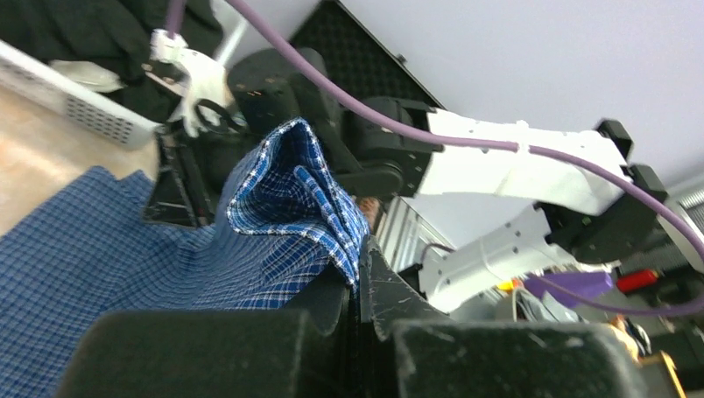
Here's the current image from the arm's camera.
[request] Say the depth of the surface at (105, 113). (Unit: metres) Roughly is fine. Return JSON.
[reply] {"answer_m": 0.44}
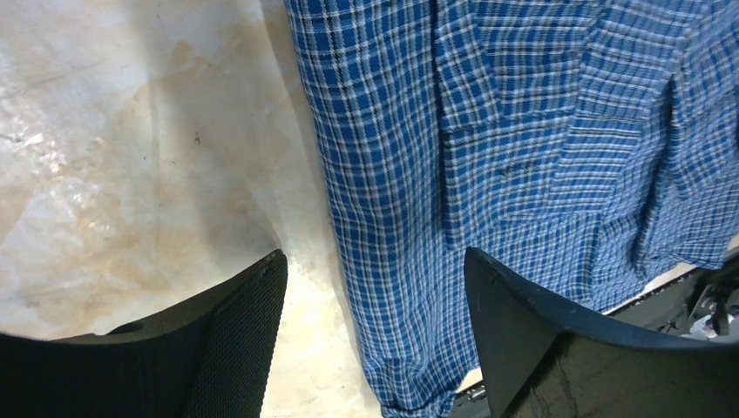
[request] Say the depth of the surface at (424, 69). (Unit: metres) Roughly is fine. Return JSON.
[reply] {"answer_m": 0.12}
